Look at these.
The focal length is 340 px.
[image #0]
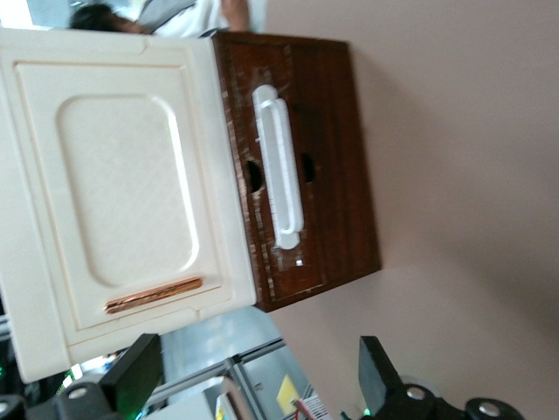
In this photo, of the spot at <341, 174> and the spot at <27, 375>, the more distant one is the spot at <341, 174>.
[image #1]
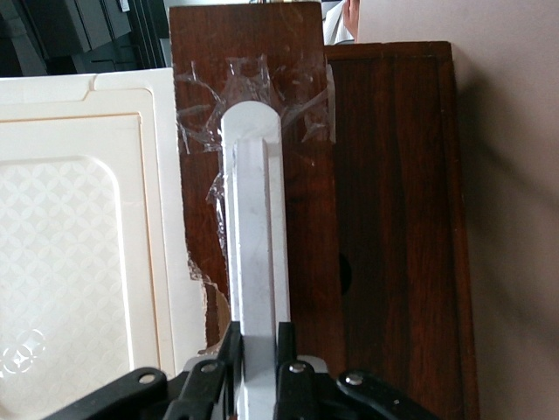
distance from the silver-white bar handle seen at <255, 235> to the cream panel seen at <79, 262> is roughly 19.7 centimeters
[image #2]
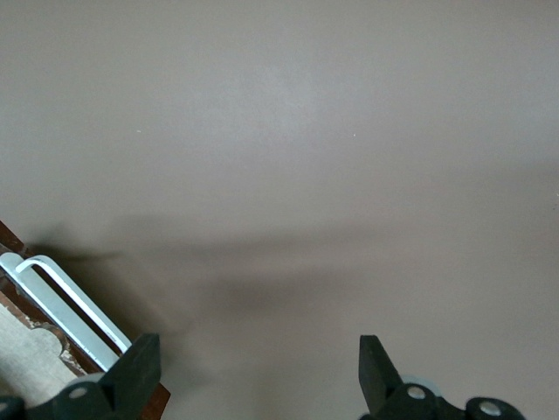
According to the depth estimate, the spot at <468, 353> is 60.3 centimeters from the camera.
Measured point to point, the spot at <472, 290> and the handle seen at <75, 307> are 60.2 centimeters apart.
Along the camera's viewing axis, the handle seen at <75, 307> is 40.2 centimeters out.
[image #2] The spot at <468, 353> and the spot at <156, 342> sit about 62.7 centimeters from each other.
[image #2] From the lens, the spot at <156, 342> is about 15.0 centimeters away.
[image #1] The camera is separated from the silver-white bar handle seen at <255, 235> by 14.0 centimeters.
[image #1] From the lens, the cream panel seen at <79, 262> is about 26.5 centimeters away.
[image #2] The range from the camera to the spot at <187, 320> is 57.9 centimeters.
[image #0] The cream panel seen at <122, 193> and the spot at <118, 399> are 28.9 centimeters apart.
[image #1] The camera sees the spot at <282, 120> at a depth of 17.1 centimeters.
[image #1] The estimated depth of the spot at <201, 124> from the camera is 17.2 centimeters.
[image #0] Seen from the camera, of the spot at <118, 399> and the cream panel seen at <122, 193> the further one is the cream panel seen at <122, 193>.
